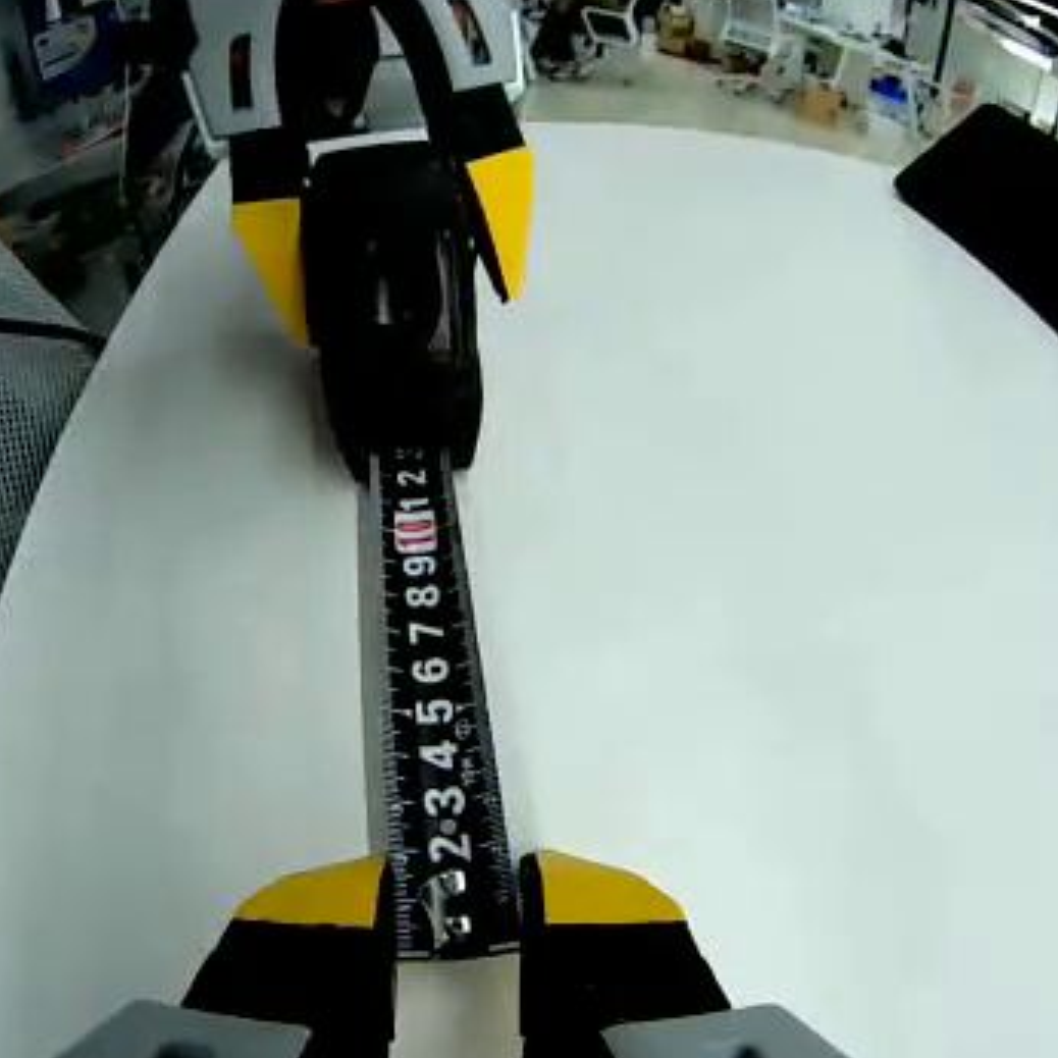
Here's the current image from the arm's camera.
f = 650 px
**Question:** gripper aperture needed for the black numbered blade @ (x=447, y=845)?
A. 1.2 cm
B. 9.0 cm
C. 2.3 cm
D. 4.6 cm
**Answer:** C. 2.3 cm

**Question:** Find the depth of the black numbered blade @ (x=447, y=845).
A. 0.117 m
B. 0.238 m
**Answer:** A. 0.117 m

